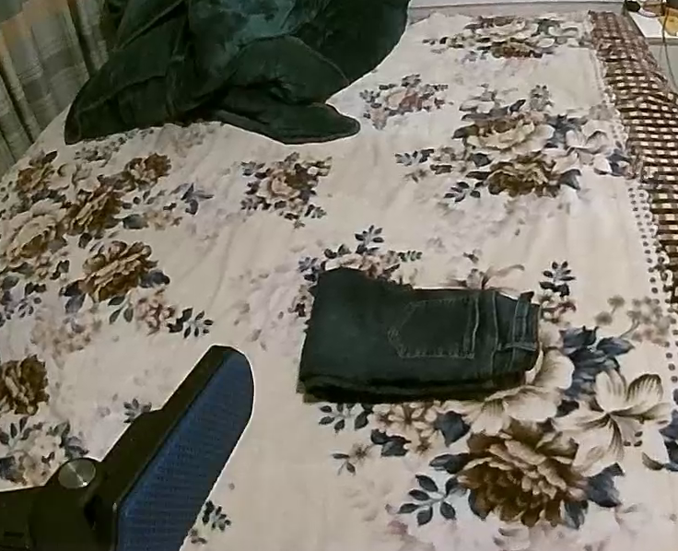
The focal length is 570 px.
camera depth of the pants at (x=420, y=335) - 0.784 meters.
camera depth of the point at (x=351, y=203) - 1.069 meters.
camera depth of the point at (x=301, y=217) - 1.069 meters.
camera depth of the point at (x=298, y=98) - 1.293 meters.
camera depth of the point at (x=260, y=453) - 0.756 meters.
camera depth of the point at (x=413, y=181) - 1.077 meters.
